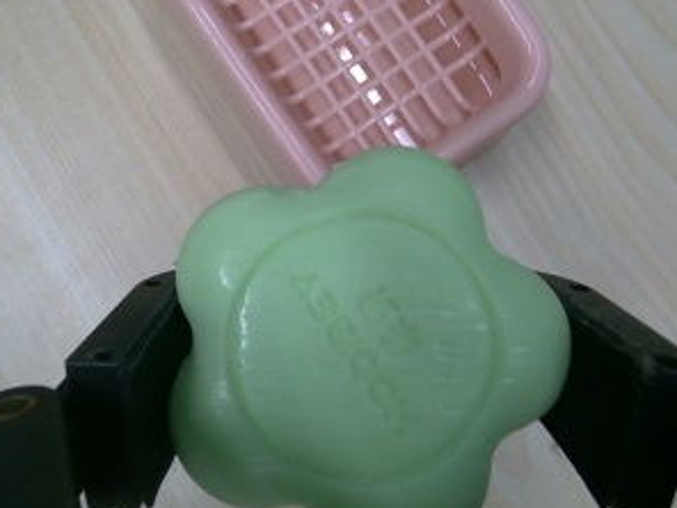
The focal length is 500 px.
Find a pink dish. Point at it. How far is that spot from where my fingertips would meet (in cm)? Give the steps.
Where the fingertips would meet: at (347, 291), depth ≈ 11.2 cm
Pink dish: at (360, 69), depth ≈ 16.5 cm
Ahead = object depth - fingertip depth = 16.5 - 11.2 = 5.3 cm
Right of the fingertips ≈ 0.9 cm
Down from the fingertips ≈ -7.1 cm
Total distance = √(ahead² + right² + down²) = √(5.3² + 0.9² + (-7.1)²) = 8.9 cm
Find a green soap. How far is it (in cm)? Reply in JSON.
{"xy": [378, 358], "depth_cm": 6.8}
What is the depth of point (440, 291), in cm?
6.9
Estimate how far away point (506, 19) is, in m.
0.15
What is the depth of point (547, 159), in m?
0.18
